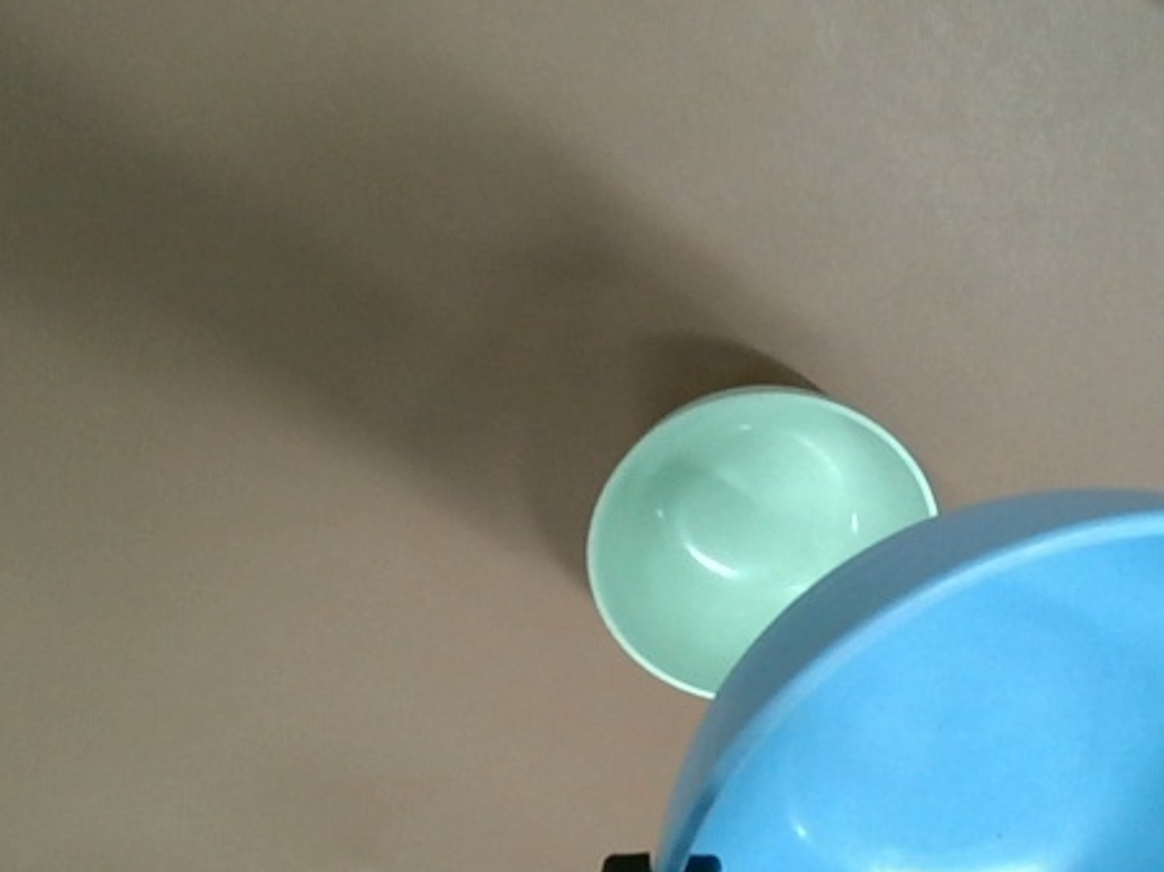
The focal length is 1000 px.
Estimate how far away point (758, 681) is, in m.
0.13
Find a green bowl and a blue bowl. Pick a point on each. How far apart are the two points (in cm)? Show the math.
Green bowl: at (753, 489), depth ≈ 40.1 cm
Blue bowl: at (1129, 776), depth ≈ 18.0 cm
Difference in the image plane ≈ 8.8 cm
Depth difference = 40.1 − 18.0 = 22.1 cm
Distance = √(difference in the image plane² + depth difference²) = √(8.8² + 22.1²) = 23.8 cm
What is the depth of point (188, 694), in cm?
45.6
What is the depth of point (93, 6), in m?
0.33
